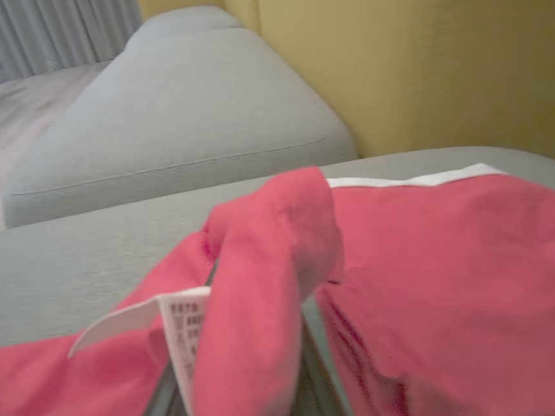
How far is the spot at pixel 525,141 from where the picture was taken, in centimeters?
48.3
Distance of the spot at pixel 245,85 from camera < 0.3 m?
nope
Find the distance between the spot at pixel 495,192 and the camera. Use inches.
7.3
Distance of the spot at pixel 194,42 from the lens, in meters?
1.053
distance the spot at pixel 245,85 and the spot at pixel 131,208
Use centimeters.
40.1
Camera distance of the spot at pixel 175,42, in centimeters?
109.2
